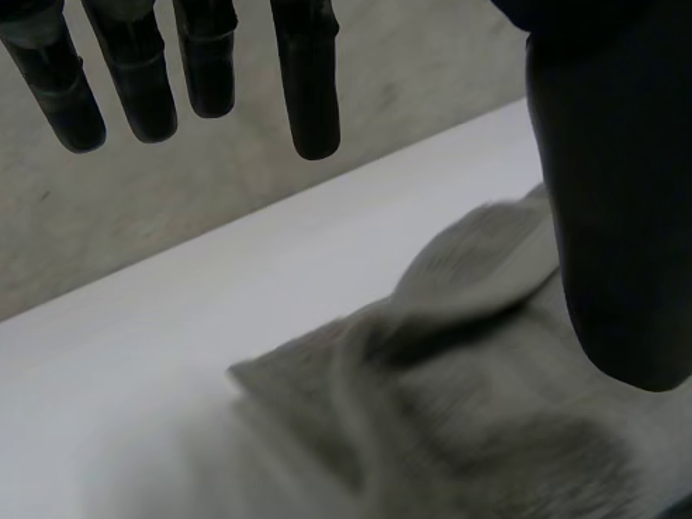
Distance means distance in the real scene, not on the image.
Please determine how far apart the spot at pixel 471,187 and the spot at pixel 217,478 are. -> 0.373 meters
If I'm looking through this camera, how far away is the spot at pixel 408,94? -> 0.733 meters
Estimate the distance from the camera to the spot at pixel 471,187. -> 0.536 meters
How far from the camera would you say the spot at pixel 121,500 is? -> 0.264 meters
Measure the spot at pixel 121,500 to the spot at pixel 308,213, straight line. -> 0.380 meters
